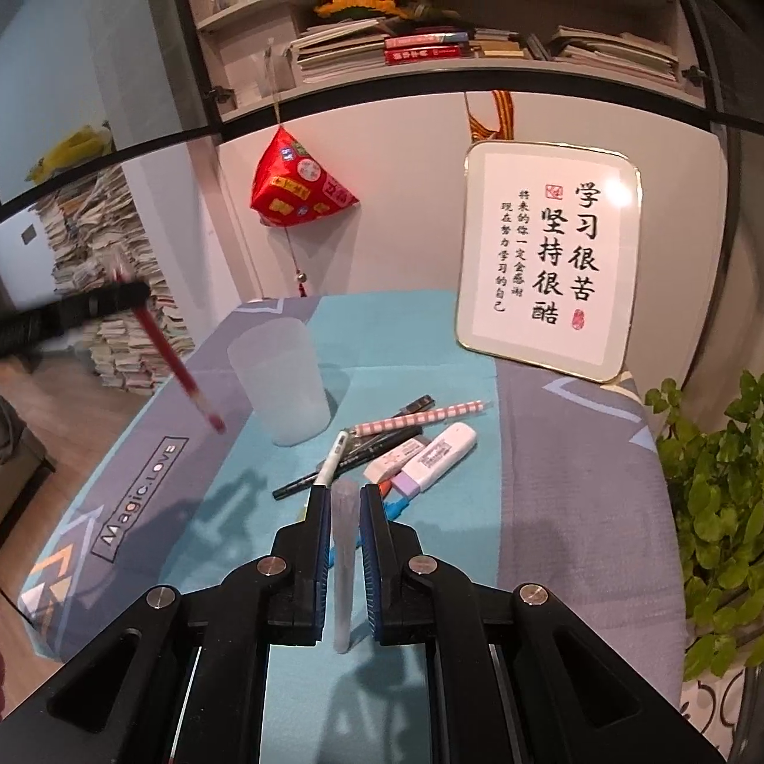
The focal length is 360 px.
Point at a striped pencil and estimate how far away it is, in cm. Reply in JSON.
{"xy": [452, 412], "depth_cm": 31.3}
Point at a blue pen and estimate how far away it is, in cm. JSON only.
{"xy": [399, 508], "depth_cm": 25.8}
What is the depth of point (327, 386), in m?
0.391
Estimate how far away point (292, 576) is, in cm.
7.8
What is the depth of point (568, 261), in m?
0.290
